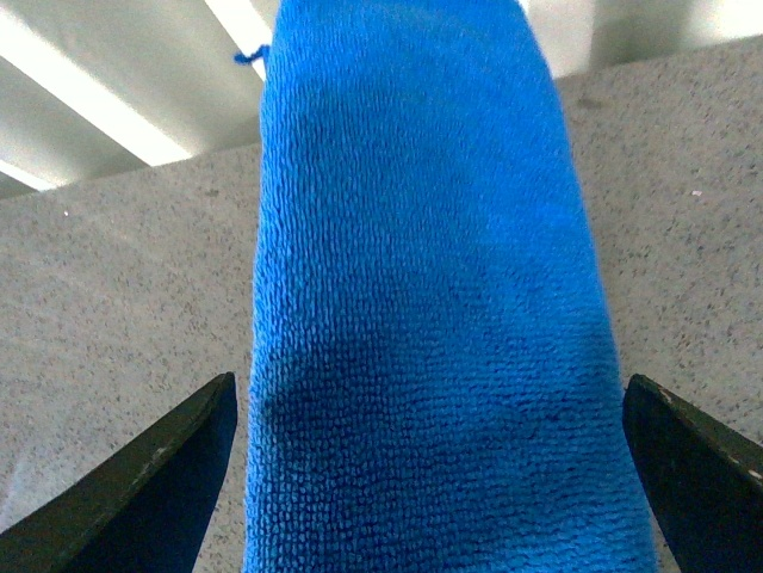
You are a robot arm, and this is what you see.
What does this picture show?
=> A blue towel lies on a speckled grey surface between two dark gripper fingers, with something pale and ridged behind it.
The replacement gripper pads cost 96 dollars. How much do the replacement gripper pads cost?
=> 96 dollars
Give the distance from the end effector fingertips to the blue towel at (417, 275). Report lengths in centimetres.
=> 3 centimeters.
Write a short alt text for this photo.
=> Blue cloth laid over a speckled surface, seen from a gripper's camera.
